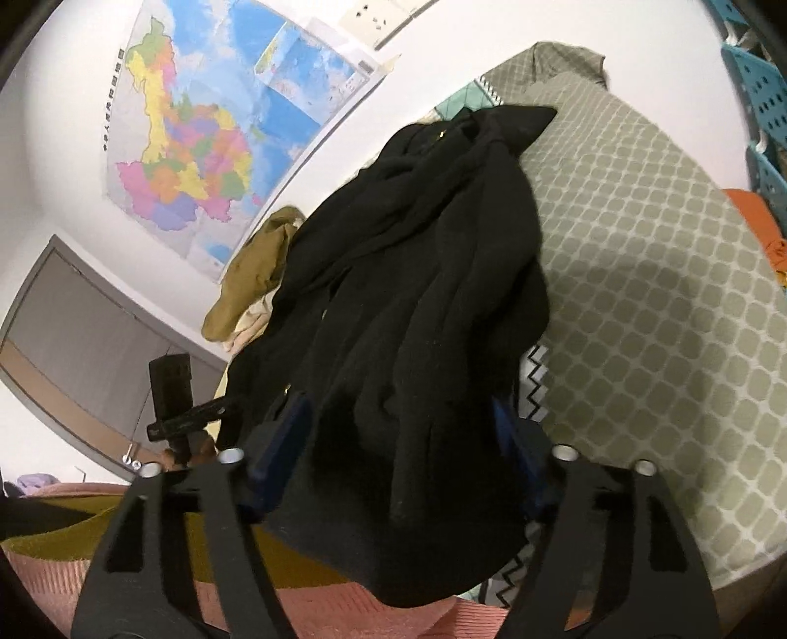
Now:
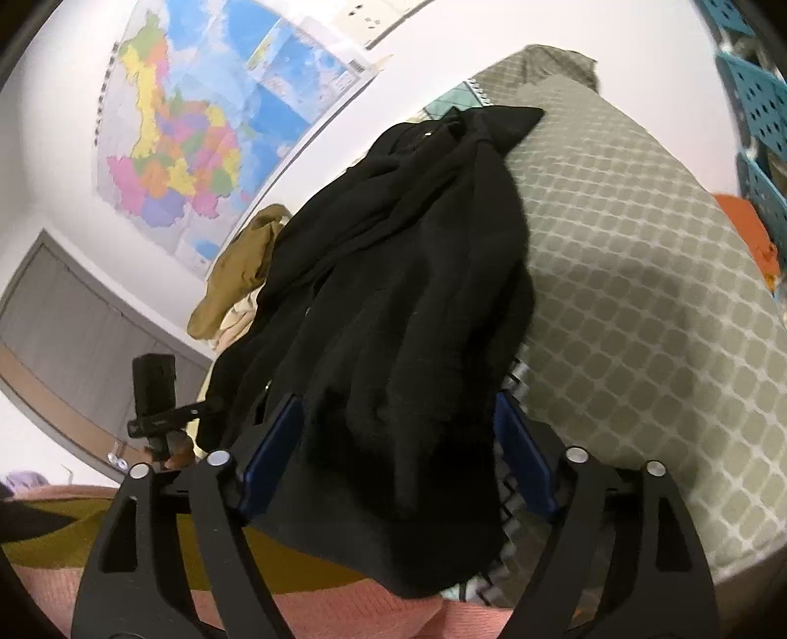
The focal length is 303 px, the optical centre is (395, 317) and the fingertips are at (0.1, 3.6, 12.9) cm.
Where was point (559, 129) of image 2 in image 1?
[572, 127]
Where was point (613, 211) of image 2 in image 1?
[630, 211]
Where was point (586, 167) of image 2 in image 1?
[601, 167]
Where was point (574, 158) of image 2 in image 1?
[589, 157]
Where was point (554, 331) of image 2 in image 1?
[573, 333]
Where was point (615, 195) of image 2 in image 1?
[631, 194]
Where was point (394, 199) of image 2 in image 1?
[409, 201]
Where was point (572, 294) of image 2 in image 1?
[592, 296]
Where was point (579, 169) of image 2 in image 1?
[594, 169]
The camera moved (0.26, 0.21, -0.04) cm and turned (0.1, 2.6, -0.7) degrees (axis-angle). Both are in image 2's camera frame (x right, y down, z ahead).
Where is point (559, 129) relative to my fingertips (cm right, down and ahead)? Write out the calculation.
In image 1: (572, 127)
Lens distortion: too large to triangulate
Depth ≈ 18.2 cm
Right of the camera ≈ 13.2 cm
Down from the camera ≈ -15.2 cm
From the fingertips = (right, down, depth) − fingertips = (13.2, -15.2, 18.2) − (0.1, 3.6, 12.9) = (13.1, -18.8, 5.3) cm
Is that point where the fingertips would close? no
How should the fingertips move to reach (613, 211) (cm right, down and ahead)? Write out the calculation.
In image 1: (630, 211)
Lens distortion: too large to triangulate
Depth ≈ 11.6 cm
Right of the camera ≈ 11.0 cm
Down from the camera ≈ -5.4 cm
From the fingertips = (right, down, depth) − fingertips = (11.0, -5.4, 11.6) − (0.1, 3.6, 12.9) = (10.9, -9.0, -1.3) cm
Is that point where the fingertips would close? no
